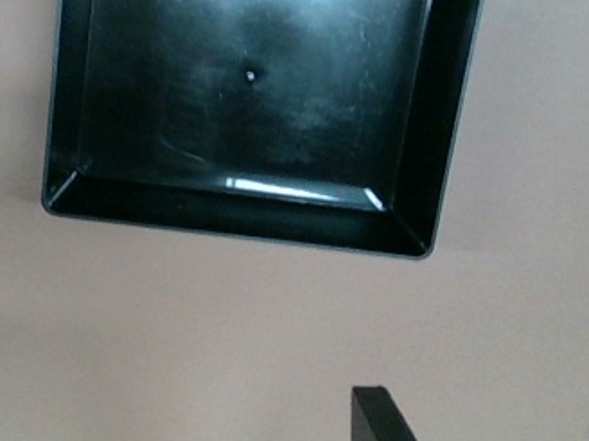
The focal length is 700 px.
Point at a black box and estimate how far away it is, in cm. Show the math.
Position in the image: (72, 72)
Edges: (54, 60), (458, 112)
Apparent span = sqrt((458 - 54)^2 + (112 - 60)^2) = 407 px
Actual span: about 33.3 cm
Depth = focal length * actual span / apparent span = 700 * 33.3 / 407 = 57.3 cm
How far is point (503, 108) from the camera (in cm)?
63.5
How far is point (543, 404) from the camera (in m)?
0.69
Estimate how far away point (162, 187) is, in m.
0.65
